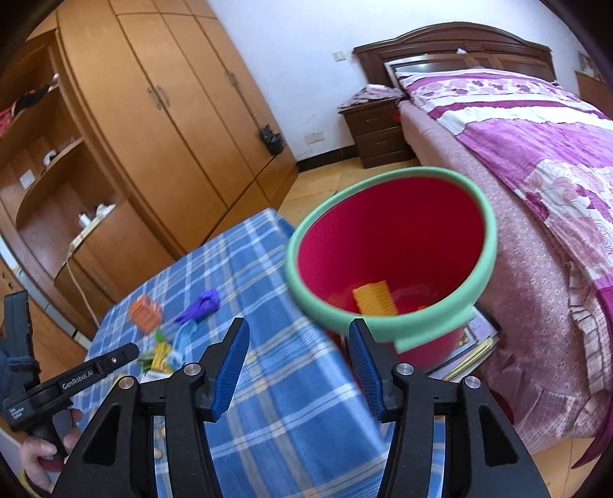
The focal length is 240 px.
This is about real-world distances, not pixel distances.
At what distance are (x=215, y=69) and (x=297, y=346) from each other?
1.836 metres

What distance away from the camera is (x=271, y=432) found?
16.0 centimetres

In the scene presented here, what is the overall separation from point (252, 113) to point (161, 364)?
185.4cm

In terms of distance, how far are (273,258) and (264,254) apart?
1.01 inches

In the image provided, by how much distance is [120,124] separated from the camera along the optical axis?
2.121 ft

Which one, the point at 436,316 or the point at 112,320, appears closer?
the point at 436,316

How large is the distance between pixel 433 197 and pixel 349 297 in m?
0.217

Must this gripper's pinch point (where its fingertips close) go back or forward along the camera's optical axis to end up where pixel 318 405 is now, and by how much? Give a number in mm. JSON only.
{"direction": "forward", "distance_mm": 36}

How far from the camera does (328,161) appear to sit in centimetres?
211.2

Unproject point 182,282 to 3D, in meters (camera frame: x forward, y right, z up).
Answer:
(0.420, -0.232, -0.038)

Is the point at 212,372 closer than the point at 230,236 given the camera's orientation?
Yes

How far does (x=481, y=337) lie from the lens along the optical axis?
0.318 metres

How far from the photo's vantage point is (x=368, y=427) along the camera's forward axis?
5.46 inches

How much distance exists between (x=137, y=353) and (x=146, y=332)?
0.172 m

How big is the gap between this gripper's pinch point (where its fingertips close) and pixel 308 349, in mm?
92

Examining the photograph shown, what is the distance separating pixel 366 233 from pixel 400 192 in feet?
0.294

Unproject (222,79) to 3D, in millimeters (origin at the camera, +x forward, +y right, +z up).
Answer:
(1251, -561, 1308)

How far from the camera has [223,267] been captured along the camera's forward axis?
38.9 centimetres

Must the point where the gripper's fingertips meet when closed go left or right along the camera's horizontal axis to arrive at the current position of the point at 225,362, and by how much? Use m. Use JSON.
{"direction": "left", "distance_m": 0.030}

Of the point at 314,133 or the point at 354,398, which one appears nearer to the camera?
the point at 354,398

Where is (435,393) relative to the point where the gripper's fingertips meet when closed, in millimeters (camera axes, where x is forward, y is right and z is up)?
(-65, 46, -10)

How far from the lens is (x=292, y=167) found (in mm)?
2090

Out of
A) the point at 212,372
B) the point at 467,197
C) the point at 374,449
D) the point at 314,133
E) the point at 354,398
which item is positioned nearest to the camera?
the point at 212,372

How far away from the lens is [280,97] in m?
1.744

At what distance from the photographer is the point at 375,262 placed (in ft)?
1.358

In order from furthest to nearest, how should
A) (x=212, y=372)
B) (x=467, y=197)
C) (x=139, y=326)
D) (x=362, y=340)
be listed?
1. (x=139, y=326)
2. (x=467, y=197)
3. (x=362, y=340)
4. (x=212, y=372)

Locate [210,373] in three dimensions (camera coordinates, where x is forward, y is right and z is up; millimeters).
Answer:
(74, -33, -40)
